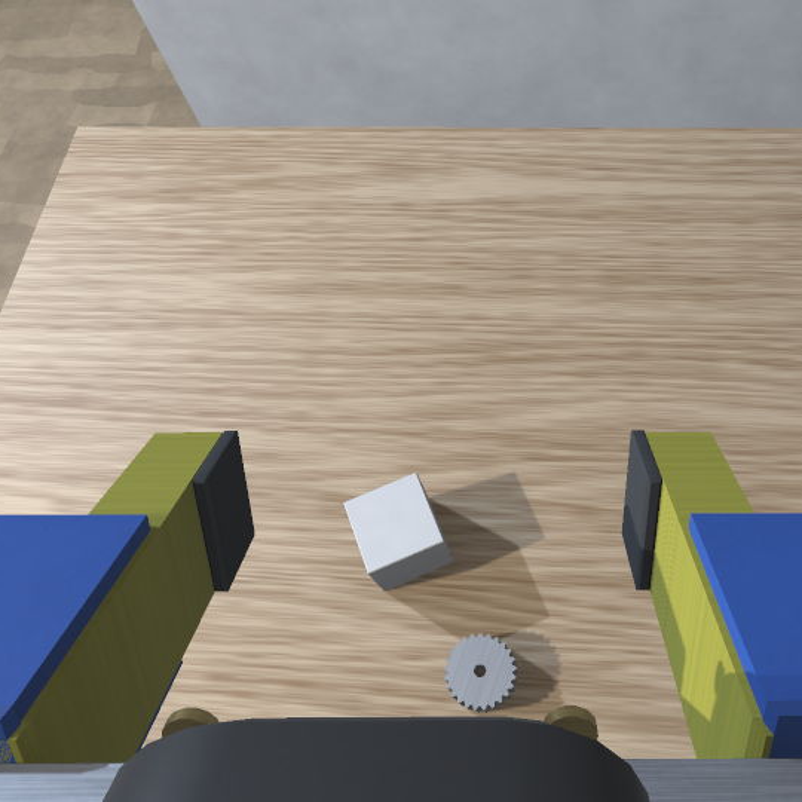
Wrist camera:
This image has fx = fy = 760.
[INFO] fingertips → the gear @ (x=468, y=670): 29 cm
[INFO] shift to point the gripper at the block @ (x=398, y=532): 4 cm to the left, 17 cm down
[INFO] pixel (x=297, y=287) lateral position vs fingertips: 13 cm to the left
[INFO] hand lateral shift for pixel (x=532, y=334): 4 cm to the right
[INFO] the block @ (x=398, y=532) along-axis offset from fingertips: 22 cm
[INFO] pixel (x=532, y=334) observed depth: 51 cm
